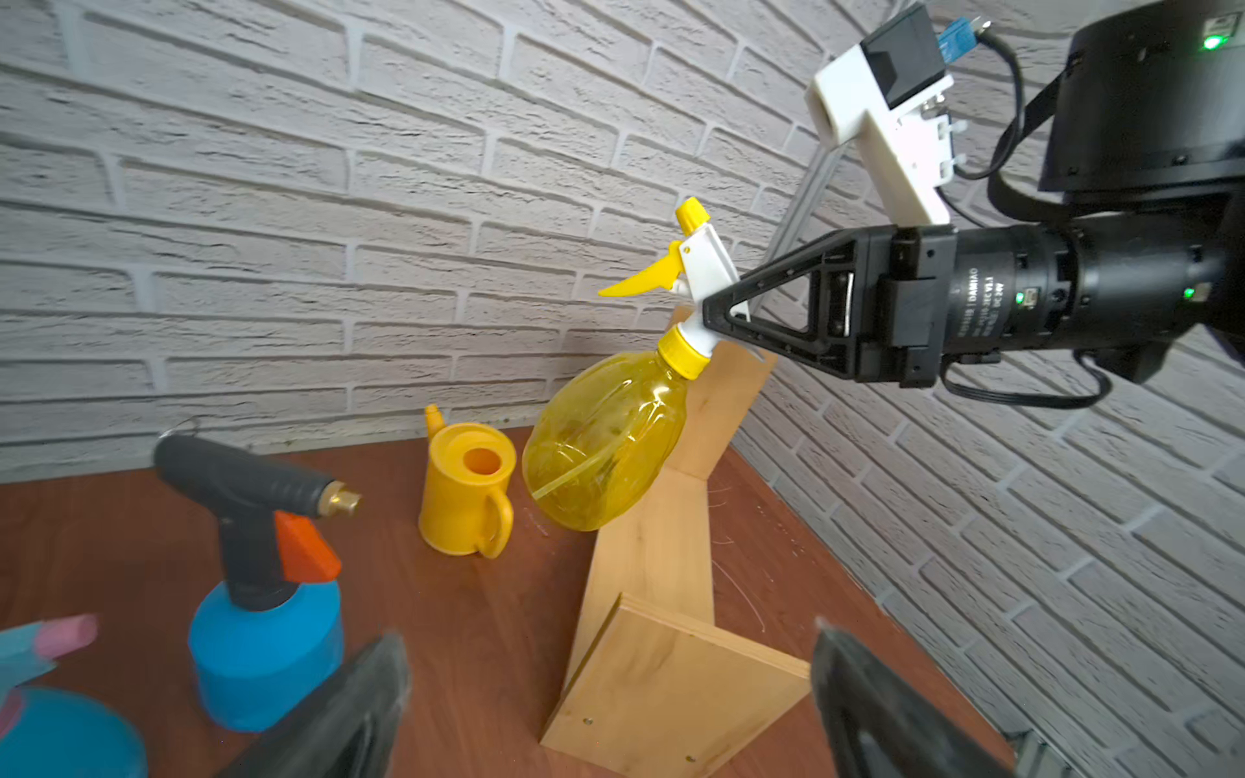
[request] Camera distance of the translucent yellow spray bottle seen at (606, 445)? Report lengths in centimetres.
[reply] 26.8 centimetres.
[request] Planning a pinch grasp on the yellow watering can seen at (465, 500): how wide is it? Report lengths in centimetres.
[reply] My estimate is 8.9 centimetres.
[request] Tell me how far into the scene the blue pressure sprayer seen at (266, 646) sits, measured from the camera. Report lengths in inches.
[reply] 12.0 inches, roughly.
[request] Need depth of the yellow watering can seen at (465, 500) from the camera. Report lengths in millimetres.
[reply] Close to 473 millimetres.
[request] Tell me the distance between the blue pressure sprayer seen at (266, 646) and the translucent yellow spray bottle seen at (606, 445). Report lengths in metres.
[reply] roughly 0.278 metres
